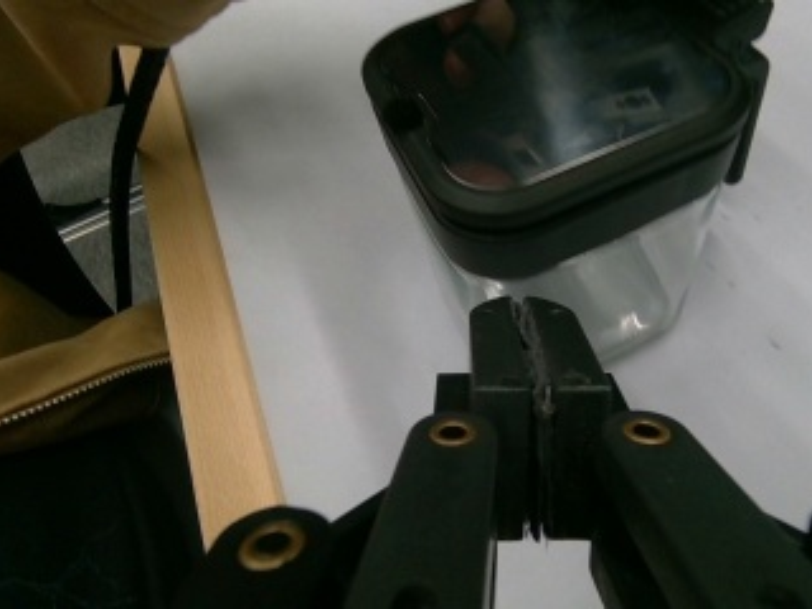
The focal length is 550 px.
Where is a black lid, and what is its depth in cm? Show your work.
Position in the image: (511, 150)
Edges: (406, 176), (712, 45)
Apparent span = √((712 - 406)² + (176 - 45)²) = 333 px
Real span ≈ 7.5 cm
Depth = focal length · real span / apparent span = 550 · 7.5 / 333 = 12.4 cm
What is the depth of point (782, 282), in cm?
18.7
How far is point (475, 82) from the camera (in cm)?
12.7
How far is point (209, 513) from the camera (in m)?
0.192
